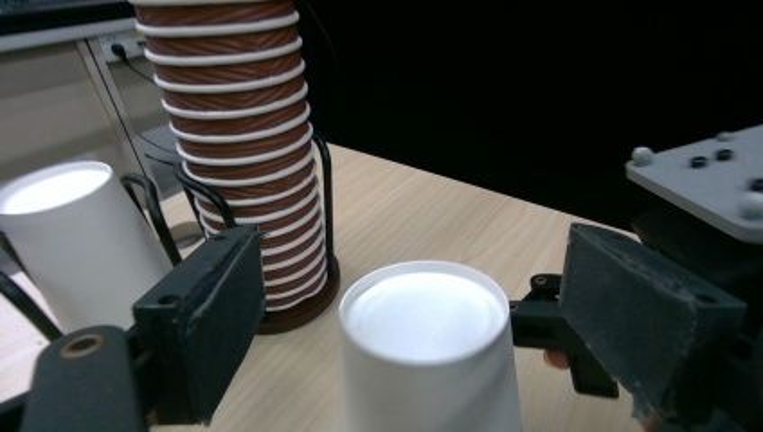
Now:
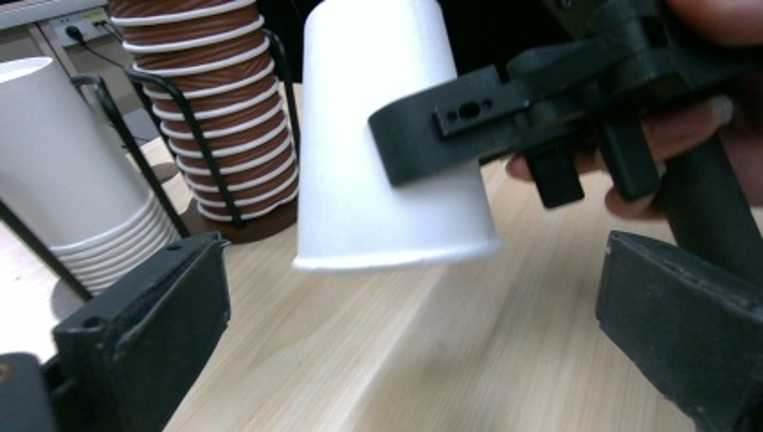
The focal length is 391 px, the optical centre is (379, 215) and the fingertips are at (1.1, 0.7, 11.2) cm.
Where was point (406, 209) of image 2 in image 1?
out of view
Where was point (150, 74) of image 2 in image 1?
[198, 183]
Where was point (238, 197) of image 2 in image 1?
[268, 292]
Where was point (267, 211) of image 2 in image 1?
[292, 305]
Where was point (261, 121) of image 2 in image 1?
[298, 226]
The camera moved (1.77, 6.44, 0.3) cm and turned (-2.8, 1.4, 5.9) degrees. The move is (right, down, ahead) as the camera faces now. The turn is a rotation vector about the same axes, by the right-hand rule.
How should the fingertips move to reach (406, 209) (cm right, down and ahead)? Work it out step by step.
In image 1: out of view, so can't triangulate
Estimated depth ~ 11.6 cm
Right of the camera = (x - centre x) * depth / focal length = (406 - 379) * 11.6 / 391 = 0.8 cm
Down from the camera = (y - centre y) * depth / focal length = (209 - 215) * 11.6 / 391 = -0.2 cm
Offset = (right, down, depth) - fingertips = (0.8, -0.2, 11.6) - (1.1, 0.7, 11.2) = (-0.3, -0.9, 0.4) cm
Between the fingers? maybe
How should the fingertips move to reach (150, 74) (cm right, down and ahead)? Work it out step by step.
In image 1: (198, 183)
Lens distortion: small
Without the rotation = (198, 183) rotated by (2.8, -1.4, -5.9) degrees = (182, 183)
Disparity in y = 183 - 74 = 109 px
Pixels from centre = 183 - 215 = -32 px
Depth = (focal length * move down - pixels from centre * move ahead) / disparity = (391 * 6.44 - (-32) * 0.3) / 109 = (2518.04 - (-9.6)) / 109 = 2527.64 / 109 = 23.2 cm
Right of the camera = (x - centre x) * depth / focal length = (150 - 379) * 23.2 / 391 = -13.6 cm
Down from the camera = (y - centre y) * depth / focal length = (74 - 215) * 23.2 / 391 = -8.4 cm
Offset = (right, down, depth) - fingertips = (-13.6, -8.4, 23.2) - (1.1, 0.7, 11.2) = (-14.7, -9.1, 12.0) cm
Between the fingers? no
